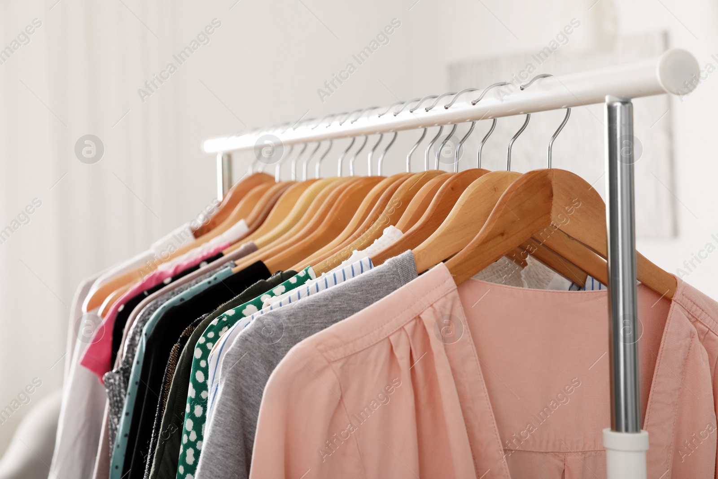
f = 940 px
The chrome metal pole @ (623,269) and the wooden hanger @ (543,222) are 15.2 centimetres apart.
From the viewpoint of this photo, the pink shirt sleeve is 138.6 centimetres away.
The distance between the lens and the chrome metal pole @ (623,269) is 95.2 centimetres.
The surface at (95,408) and the pink shirt sleeve @ (104,331) sit about 12.3 centimetres from each other.
